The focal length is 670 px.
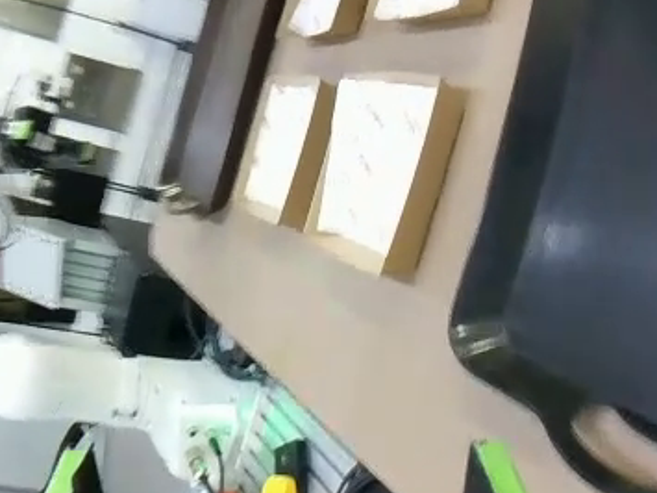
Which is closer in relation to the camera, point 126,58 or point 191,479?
point 191,479

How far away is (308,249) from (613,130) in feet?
1.120

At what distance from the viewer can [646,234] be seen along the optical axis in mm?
311

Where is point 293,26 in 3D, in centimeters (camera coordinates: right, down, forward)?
(-3.6, -24.6, 72.5)

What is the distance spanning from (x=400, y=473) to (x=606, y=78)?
0.289 metres

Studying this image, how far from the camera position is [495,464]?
128 mm

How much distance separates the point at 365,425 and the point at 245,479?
49.3 centimetres

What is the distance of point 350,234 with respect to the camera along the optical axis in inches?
20.98

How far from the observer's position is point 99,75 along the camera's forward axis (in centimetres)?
386.3

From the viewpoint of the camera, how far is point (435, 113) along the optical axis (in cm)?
45.9

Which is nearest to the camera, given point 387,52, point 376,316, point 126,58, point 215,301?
point 376,316

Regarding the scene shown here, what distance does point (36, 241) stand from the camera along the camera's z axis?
194.1cm

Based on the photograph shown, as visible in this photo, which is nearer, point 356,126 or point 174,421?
point 356,126

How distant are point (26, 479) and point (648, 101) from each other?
470.2 cm

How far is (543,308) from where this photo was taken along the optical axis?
0.363m

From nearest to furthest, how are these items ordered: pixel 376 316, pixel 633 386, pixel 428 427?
pixel 633 386 → pixel 428 427 → pixel 376 316

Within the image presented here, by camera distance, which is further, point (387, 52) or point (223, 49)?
point (223, 49)

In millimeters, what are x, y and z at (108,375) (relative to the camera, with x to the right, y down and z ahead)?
(-316, 185, 917)

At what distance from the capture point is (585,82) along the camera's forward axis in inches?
14.29

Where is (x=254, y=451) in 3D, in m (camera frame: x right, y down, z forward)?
(-0.102, 0.290, 0.916)

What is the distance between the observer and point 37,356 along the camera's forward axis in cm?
86.9

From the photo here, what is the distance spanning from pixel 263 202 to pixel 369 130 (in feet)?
0.712

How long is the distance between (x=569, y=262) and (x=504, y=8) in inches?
7.87
